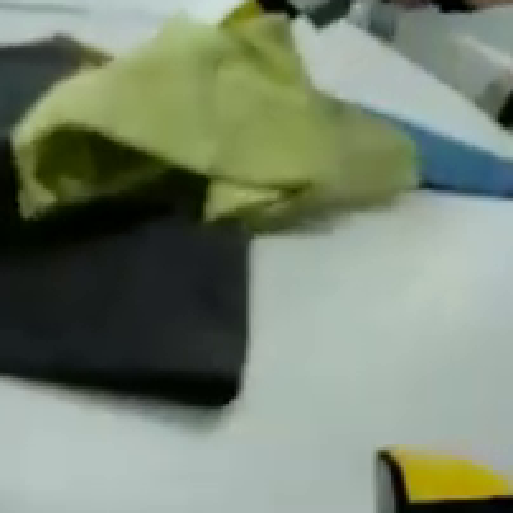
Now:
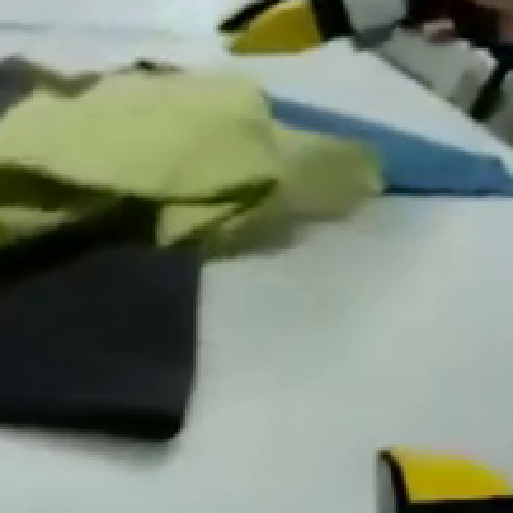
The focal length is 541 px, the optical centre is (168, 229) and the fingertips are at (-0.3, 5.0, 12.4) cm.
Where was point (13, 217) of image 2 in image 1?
[71, 179]
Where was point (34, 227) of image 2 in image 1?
[91, 191]
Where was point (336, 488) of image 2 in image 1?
[349, 477]
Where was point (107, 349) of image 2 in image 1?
[162, 315]
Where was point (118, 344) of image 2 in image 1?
[171, 311]
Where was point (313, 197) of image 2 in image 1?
[353, 185]
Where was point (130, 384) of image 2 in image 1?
[186, 350]
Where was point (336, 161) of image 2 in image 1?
[374, 152]
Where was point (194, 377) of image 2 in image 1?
[247, 346]
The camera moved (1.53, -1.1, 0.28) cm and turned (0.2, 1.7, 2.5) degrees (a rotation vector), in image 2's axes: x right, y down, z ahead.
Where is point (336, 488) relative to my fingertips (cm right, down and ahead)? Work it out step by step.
Match in image 1: (349, 477)
Lens distortion: too large to triangulate
Depth by eye: about 17.0 cm
Right of the camera: about 6.0 cm
Down from the camera: about 9.2 cm
Offset = (right, down, depth) - fingertips = (6.0, 9.2, 17.0) - (-0.3, 5.0, 12.4) = (6.3, 4.2, 4.6) cm
Between the fingers? no
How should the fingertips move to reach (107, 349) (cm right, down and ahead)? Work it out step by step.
Match in image 1: (162, 315)
Lens distortion: small
Corrected for the turn = (162, 315) rotated by (-0.2, -1.7, -2.5) degrees = (150, 318)
Parallax in x = 150 - 107 = 43 px
Pixels from centre = 150 - 168 = -18 px
Depth = (focal length * move right - pixels from centre * move ahead) / parallax = (541 * 1.53 - (-18) * 0.28) / 43 = (827.73 - (-5.04)) / 43 = 832.77 / 43 = 19.4 cm
Right of the camera = (x - centre x) * depth / focal length = (107 - 168) * 19.4 / 541 = -2.2 cm
Down from the camera = (y - centre y) * depth / focal length = (349 - 229) * 19.4 / 541 = 4.3 cm
Offset = (right, down, depth) - fingertips = (-2.2, 4.3, 19.4) - (-0.3, 5.0, 12.4) = (-1.9, -0.7, 7.0) cm
Between the fingers? no
